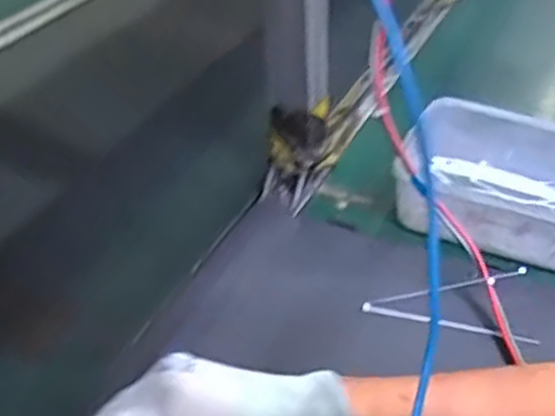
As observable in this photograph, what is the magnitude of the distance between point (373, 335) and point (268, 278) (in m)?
0.099

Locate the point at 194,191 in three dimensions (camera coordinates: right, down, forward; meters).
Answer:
(-0.075, -0.013, 0.740)

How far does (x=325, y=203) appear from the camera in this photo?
0.719 meters

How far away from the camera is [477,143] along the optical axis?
29.40 inches

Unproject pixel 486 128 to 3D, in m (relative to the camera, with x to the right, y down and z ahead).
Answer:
(0.213, -0.083, 0.734)

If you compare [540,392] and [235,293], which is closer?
[540,392]

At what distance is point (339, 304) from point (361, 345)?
0.128ft

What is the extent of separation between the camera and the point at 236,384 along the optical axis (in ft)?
1.260

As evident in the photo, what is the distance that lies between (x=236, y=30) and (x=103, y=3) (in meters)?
0.172

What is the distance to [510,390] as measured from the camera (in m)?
0.375

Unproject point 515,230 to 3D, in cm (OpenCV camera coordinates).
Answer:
(20.6, 1.7, 61.3)

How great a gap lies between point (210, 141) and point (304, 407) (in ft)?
1.427

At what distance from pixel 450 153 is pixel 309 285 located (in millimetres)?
251

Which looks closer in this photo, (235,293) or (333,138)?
(235,293)

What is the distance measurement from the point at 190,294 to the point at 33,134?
326 millimetres

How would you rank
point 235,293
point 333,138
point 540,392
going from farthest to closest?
point 333,138
point 235,293
point 540,392

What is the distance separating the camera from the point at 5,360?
1.891 feet

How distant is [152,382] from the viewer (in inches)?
14.86

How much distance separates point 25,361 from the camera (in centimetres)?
57.5

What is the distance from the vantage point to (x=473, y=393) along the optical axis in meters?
0.375

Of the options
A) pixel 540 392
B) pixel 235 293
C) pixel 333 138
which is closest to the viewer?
pixel 540 392

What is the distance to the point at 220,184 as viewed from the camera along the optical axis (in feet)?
2.454
